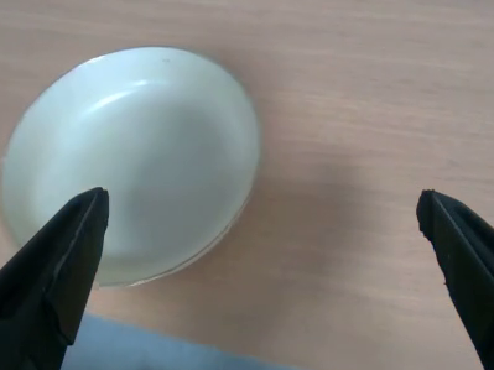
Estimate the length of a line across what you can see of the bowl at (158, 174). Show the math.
Actual size ≈ 12.9 cm
Opposite edges: (27, 109), (239, 214)
Size in the image = sqrt((239 - 27)^2 + (214 - 109)^2) = 237 px
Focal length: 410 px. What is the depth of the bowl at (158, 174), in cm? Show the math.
Depth = focal length * actual size / size in the image = 410 * 12.9 / 237 = 22.3 cm
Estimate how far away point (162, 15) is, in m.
0.282
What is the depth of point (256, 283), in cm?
19.7
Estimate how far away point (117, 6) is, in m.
0.290
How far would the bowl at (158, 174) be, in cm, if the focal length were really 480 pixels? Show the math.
Depth = focal length * actual size / size in the image = 480 * 12.9 / 237 = 26.1 cm
